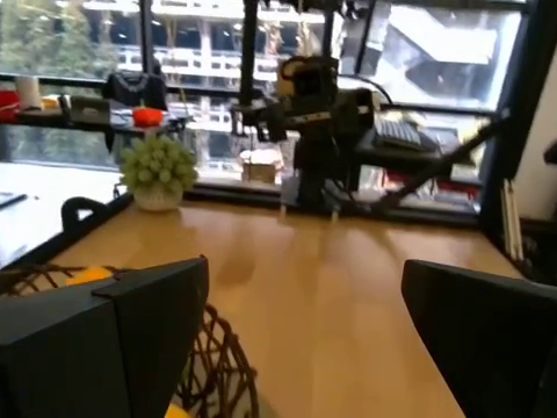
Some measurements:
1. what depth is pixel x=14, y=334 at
4.3 centimetres
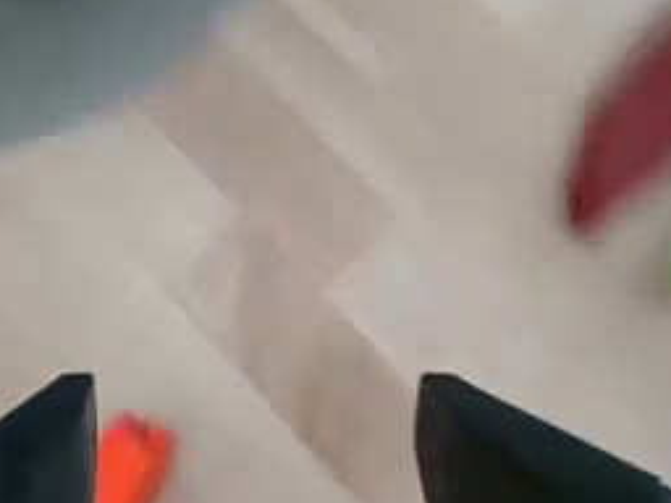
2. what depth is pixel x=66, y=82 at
38.1 centimetres
